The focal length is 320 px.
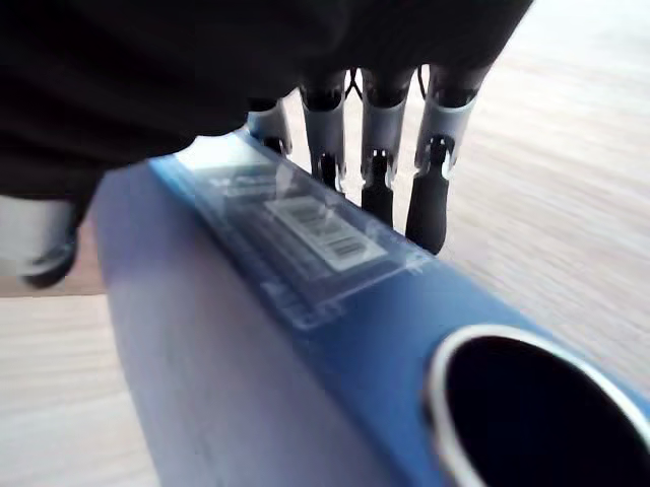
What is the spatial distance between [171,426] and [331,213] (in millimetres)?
150

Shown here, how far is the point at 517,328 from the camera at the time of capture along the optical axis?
0.218 ft

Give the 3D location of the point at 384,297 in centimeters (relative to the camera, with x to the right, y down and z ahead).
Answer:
(1.6, 0.8, 6.9)

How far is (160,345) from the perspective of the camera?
15.6cm

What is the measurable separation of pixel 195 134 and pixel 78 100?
2.0 centimetres

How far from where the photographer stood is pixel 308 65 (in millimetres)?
63

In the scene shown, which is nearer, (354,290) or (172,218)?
(354,290)

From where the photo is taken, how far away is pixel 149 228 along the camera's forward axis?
0.135 metres

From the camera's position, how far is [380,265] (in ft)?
0.265

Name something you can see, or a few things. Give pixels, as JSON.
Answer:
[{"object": "blue folder", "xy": [264, 345]}]

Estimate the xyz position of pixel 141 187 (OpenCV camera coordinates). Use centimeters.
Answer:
(-7.0, -3.0, 13.3)

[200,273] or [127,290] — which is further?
[127,290]

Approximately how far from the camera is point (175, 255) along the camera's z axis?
0.373 feet

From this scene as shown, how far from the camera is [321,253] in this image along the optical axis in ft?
0.272

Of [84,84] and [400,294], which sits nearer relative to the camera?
[84,84]

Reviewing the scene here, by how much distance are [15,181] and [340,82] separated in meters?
0.102

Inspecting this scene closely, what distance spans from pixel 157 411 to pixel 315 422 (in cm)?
17.2

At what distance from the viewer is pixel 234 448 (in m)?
0.100
